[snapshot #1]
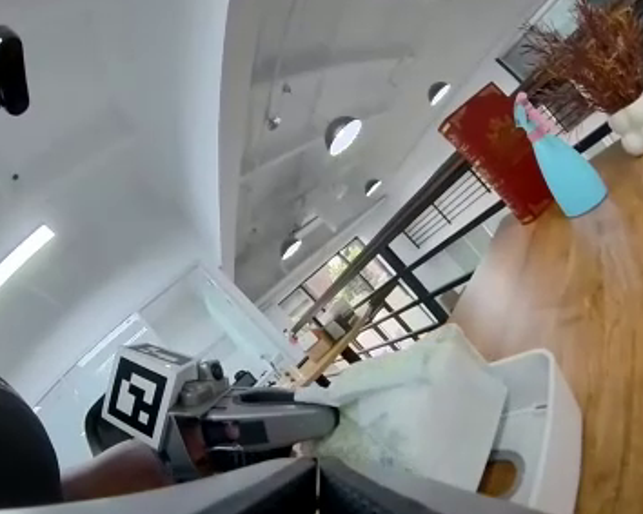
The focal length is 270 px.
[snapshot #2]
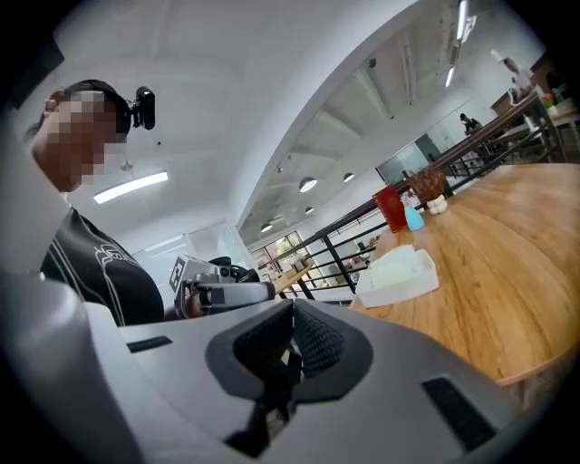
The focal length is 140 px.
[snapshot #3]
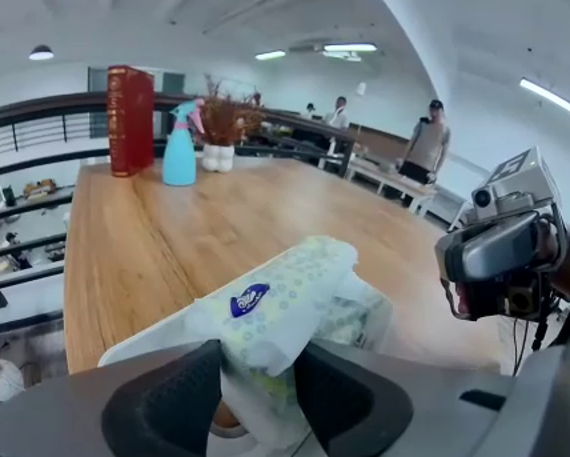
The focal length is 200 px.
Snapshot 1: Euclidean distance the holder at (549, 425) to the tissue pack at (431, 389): 7.3cm
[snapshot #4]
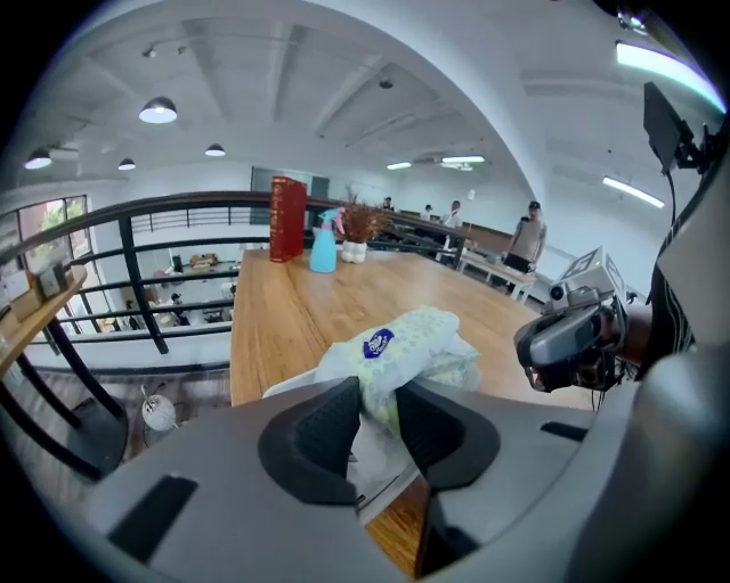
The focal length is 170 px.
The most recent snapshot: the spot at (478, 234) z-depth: 415.2cm
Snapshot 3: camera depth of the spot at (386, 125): 413.6cm
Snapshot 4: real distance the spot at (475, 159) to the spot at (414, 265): 437.3cm
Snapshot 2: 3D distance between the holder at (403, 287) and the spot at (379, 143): 656.2cm
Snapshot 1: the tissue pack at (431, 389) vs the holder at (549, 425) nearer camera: the holder
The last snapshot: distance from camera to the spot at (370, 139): 408.0cm
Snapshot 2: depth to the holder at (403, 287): 26.7cm
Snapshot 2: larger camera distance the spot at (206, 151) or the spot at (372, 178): the spot at (372, 178)
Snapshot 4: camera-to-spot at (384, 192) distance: 585.4cm
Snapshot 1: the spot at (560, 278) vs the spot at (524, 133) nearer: the spot at (560, 278)
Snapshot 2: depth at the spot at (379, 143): 448.1cm
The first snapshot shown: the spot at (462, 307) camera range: 45.1cm
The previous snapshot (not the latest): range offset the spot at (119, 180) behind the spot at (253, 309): 29.9cm
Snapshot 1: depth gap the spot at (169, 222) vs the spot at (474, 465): 314.6cm
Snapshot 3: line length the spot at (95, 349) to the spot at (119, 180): 43.9cm
